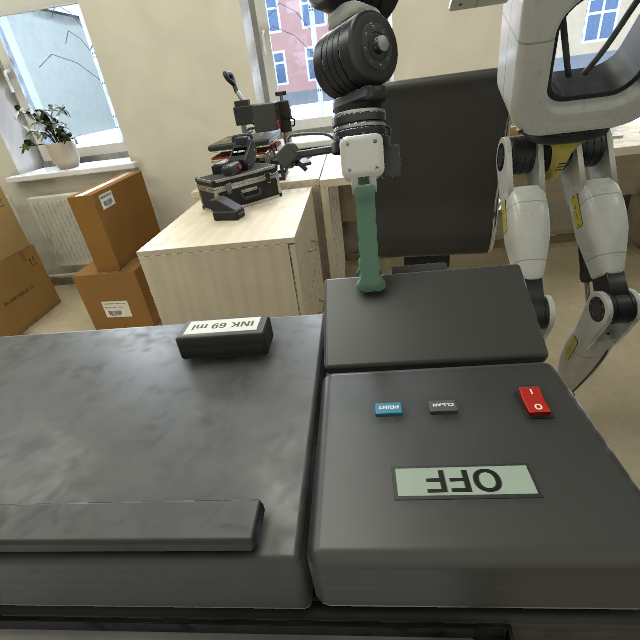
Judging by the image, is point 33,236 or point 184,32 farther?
point 33,236

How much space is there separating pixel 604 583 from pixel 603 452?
9.5 cm

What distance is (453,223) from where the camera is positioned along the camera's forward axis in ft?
4.786

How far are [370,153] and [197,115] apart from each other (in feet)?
7.900

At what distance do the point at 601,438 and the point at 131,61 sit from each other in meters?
2.870

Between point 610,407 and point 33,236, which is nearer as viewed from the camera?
point 610,407

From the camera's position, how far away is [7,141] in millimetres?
2646

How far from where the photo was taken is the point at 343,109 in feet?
1.532

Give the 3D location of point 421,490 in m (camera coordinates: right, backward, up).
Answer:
(0.077, -0.311, -0.129)

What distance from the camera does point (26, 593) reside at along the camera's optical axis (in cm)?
32.6

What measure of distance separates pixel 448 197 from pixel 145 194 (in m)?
1.920

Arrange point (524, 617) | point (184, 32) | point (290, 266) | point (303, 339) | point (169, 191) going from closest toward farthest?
1. point (524, 617)
2. point (303, 339)
3. point (290, 266)
4. point (184, 32)
5. point (169, 191)

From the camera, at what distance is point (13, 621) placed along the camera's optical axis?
13.53 inches

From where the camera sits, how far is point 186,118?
2484 mm

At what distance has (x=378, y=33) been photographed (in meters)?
0.439

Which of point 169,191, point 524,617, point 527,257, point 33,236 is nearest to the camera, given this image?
point 524,617

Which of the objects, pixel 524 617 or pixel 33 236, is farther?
pixel 33 236

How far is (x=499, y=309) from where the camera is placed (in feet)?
1.542

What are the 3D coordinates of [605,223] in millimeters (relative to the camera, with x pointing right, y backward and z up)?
(727, -1047, 246)

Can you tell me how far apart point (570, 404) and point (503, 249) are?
2610mm

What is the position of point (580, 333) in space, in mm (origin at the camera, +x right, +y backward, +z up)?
(737, -1164, -38)

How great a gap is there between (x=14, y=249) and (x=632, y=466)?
10.407ft

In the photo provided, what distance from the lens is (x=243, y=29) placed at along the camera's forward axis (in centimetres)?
223.8
